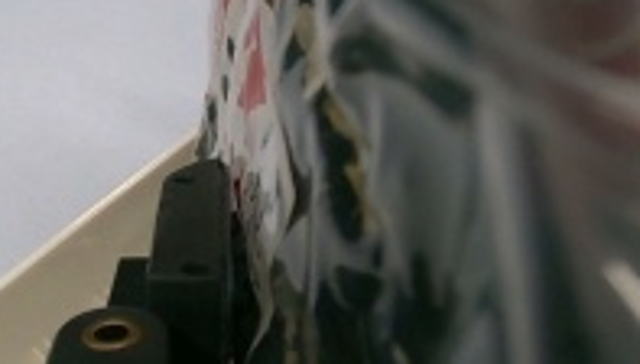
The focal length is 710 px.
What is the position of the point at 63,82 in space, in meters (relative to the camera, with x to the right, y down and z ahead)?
(-0.113, -0.044, 0.299)

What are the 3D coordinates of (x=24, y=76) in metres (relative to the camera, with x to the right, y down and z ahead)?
(-0.131, -0.047, 0.299)

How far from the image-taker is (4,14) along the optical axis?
0.322 metres

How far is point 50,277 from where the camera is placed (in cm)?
19.5

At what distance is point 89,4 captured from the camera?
33.3 cm

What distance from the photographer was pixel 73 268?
202 mm

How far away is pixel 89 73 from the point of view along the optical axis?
30.5cm

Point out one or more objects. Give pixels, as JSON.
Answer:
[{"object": "patterned bag", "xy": [320, 183]}]

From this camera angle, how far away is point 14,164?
0.269 meters

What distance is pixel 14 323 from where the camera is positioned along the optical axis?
19.2 cm

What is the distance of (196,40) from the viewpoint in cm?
32.7
